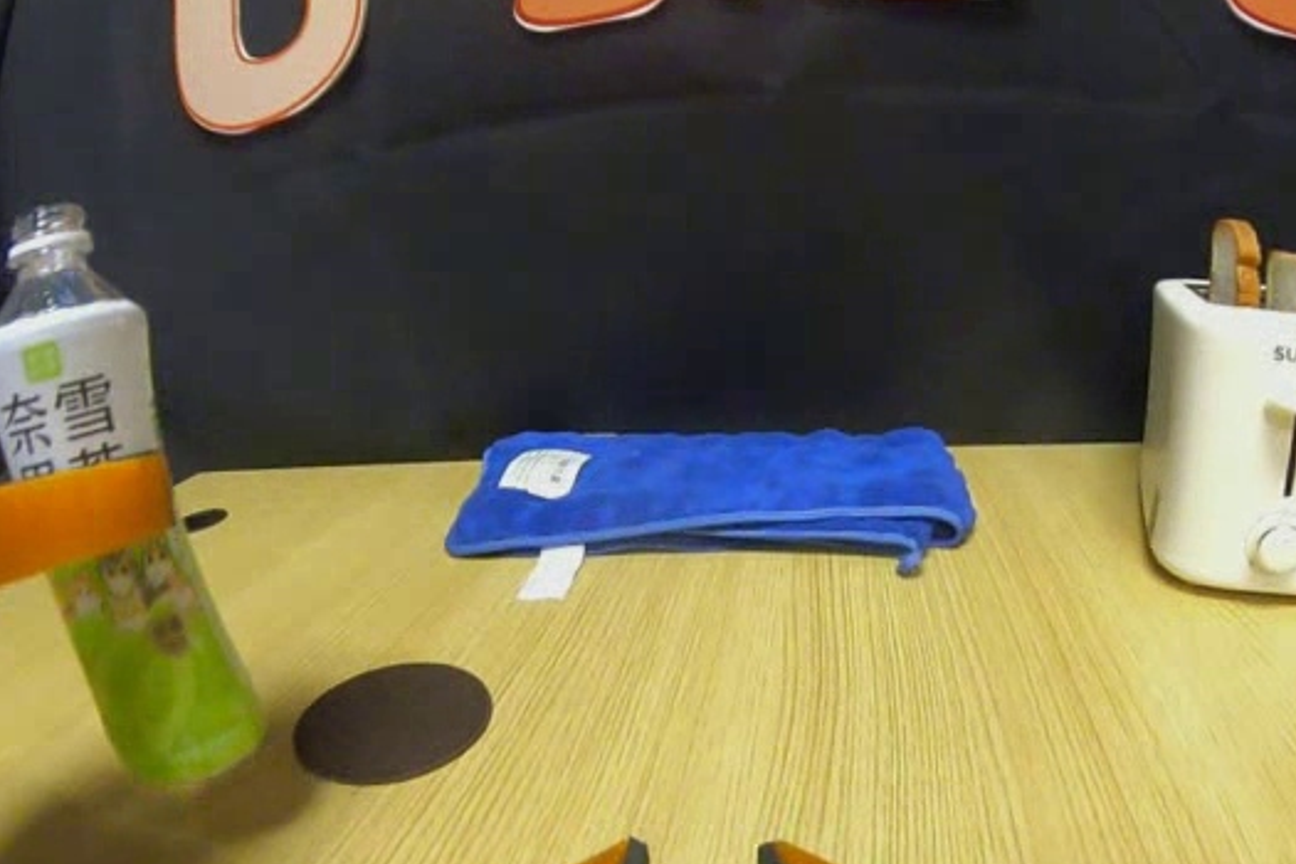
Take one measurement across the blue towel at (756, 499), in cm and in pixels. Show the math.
Real size ≈ 34.8 cm
Edge pixels: (467, 499), (968, 499)
Apparent size = 968 - 467 = 501 px
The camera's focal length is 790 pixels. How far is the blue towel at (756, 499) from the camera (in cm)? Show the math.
Distance from the camera = focal length · real size / apparent size = 790 · 34.8 / 501 = 54.9 cm
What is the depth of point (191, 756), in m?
0.208
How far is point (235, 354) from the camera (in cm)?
68.8
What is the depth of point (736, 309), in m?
0.602
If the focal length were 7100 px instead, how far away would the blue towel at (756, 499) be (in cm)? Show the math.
Distance from the camera = focal length · real size / apparent size = 7100 · 34.8 / 501 = 493.2 cm
